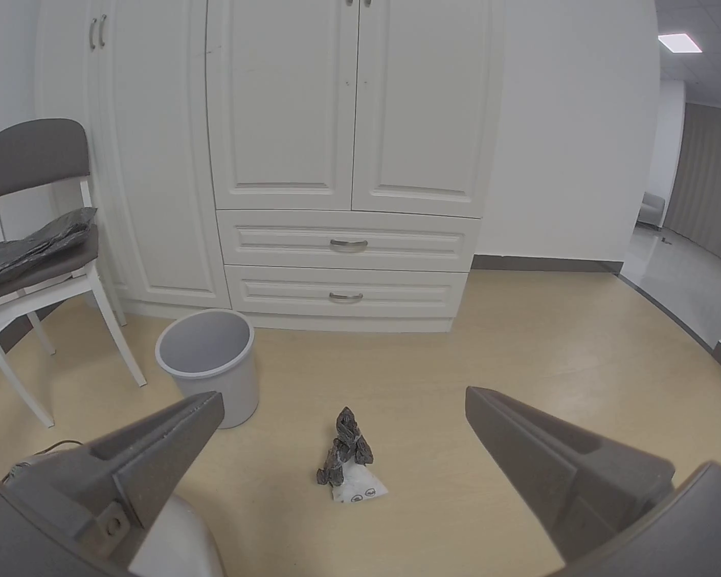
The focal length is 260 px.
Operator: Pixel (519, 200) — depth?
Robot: Roughly 51.0 in from the viewpoint.
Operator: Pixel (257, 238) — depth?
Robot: Roughly 29.2 in from the viewpoint.
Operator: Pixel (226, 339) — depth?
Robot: Roughly 25.7 in from the viewpoint.
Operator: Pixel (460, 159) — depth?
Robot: Roughly 25.8 in from the viewpoint.
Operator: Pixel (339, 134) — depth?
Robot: Roughly 23.8 in from the viewpoint.
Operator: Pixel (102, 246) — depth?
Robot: Roughly 27.6 in from the viewpoint.
